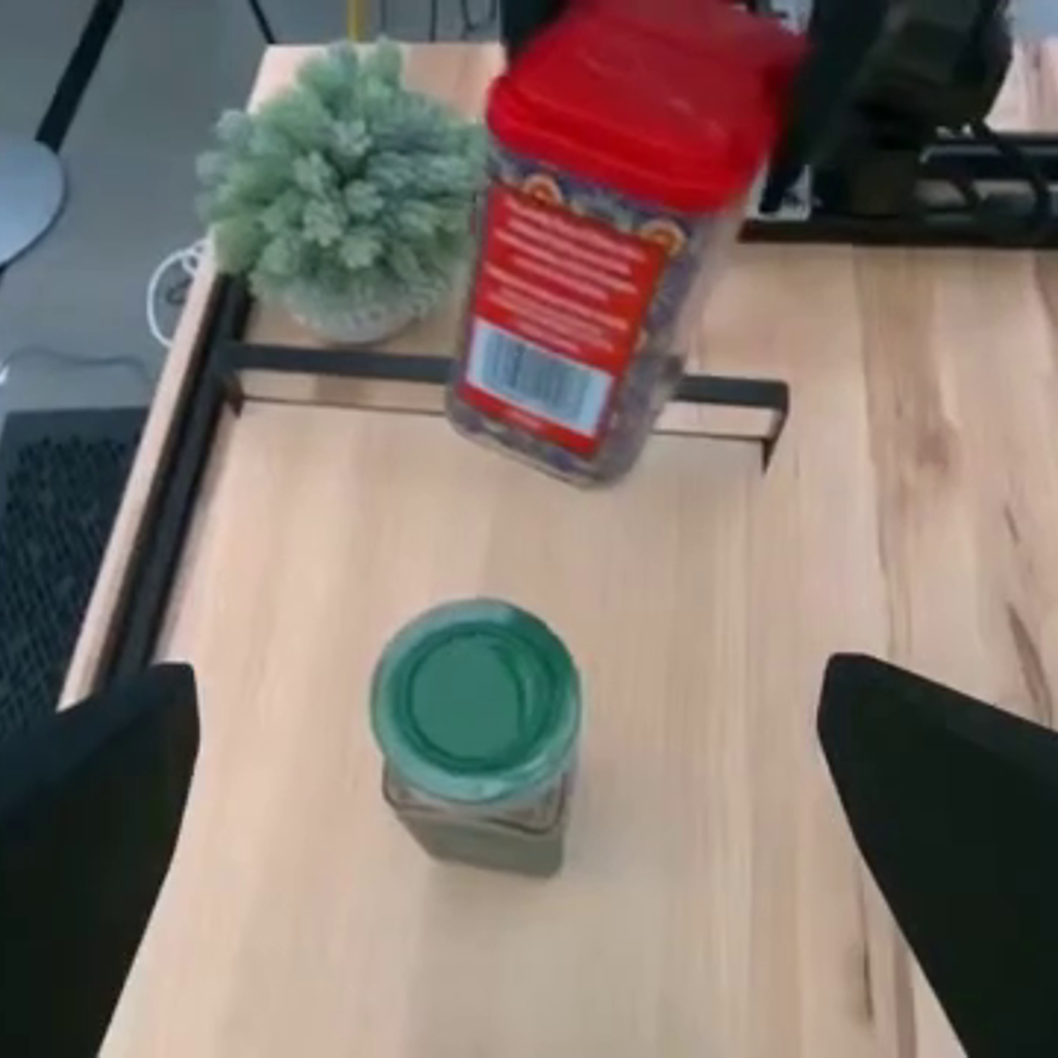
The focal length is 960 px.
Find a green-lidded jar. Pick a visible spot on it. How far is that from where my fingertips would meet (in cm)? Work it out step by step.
Where the fingertips would meet: at (524, 704), depth: about 11.0 cm
Green-lidded jar: at (477, 677), depth: about 20.1 cm
Ahead = object depth - fingertip depth = 20.1 - 11.0 = 9.1 cm
Right of the fingertips: about -0.1 cm
Down from the fingertips: about 1.0 cm
Straight-line distance = sqrt(ahead^2 + right^2 + down^2) = sqrt(9.1^2 + (-0.1)^2 + 1.0^2) = 9.2 cm
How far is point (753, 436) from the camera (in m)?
0.336
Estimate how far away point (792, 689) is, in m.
0.446
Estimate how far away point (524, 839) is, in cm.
22.2
